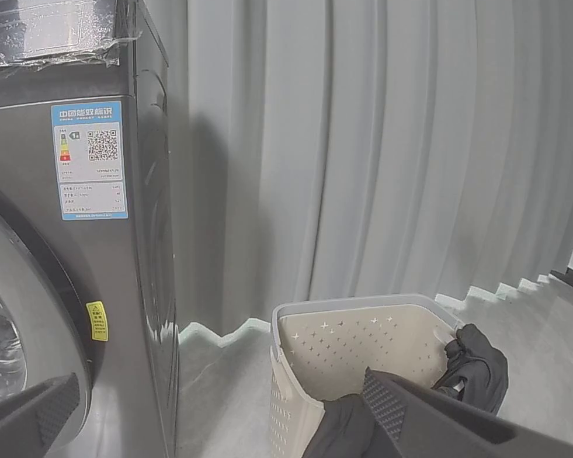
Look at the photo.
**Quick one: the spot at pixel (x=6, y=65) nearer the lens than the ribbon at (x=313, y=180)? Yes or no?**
not found

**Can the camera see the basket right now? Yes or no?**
yes

